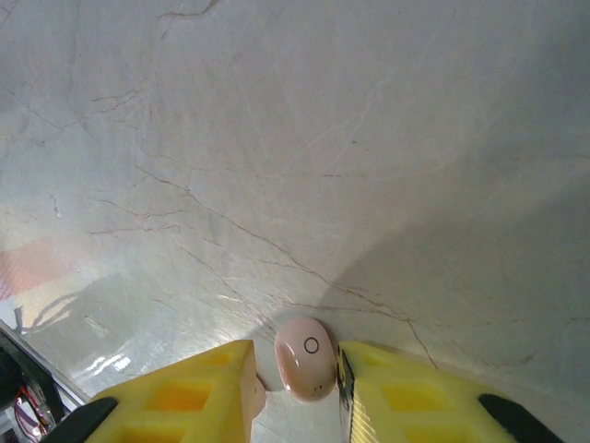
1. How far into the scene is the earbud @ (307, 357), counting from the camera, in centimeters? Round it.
It's 10 centimeters away.
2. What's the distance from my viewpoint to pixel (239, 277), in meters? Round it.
Approximately 0.12 meters.
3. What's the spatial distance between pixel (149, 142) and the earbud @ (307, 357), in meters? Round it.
Just about 0.09 meters.
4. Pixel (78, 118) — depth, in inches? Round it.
Maybe 6 inches.
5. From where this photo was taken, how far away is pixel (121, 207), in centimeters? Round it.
The depth is 15 centimeters.
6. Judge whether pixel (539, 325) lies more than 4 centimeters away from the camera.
yes
